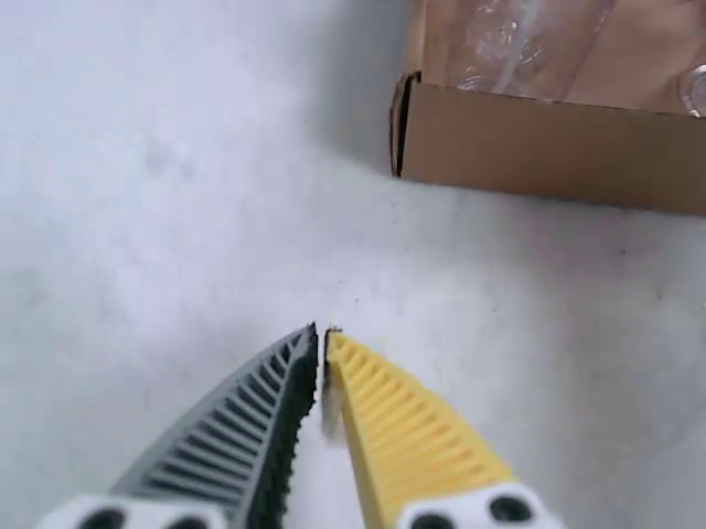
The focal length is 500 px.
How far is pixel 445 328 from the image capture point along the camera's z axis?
0.16m

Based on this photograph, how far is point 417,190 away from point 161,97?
11.6 cm

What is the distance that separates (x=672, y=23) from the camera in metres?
0.22

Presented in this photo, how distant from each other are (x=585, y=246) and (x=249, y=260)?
11.8cm

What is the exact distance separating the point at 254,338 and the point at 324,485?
5.0 centimetres

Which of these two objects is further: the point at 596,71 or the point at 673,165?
the point at 596,71

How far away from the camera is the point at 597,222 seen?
0.18 m

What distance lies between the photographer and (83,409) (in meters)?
0.16

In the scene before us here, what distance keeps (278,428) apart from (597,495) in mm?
102

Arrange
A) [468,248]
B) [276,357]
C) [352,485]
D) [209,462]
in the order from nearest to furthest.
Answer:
[209,462]
[276,357]
[352,485]
[468,248]

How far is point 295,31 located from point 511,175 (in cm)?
12.4

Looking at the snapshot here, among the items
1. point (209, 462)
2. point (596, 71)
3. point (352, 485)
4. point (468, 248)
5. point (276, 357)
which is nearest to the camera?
point (209, 462)

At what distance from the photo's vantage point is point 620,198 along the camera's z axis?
177mm

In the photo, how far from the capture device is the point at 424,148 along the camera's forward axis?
16.5cm

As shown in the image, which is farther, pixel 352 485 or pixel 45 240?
pixel 45 240

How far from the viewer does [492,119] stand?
0.15 meters

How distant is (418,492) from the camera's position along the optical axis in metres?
0.08

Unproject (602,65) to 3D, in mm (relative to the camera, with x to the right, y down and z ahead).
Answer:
(107, -86, 214)

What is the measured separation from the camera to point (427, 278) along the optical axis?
0.565ft

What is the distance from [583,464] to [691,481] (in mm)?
31

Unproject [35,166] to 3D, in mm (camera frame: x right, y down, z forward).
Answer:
(-126, -39, 198)

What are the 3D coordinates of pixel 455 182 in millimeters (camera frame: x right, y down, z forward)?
(36, -30, 180)
